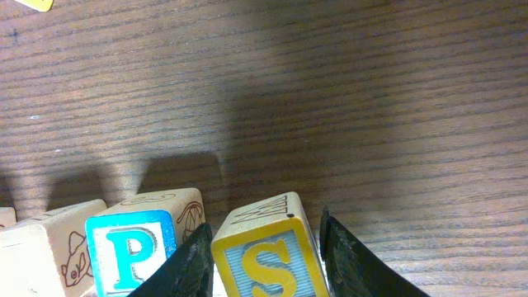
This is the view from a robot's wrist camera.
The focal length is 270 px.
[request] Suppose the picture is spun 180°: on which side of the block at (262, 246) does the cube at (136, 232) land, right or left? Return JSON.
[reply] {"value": "right"}
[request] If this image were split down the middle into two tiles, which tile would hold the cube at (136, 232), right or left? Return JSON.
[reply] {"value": "left"}
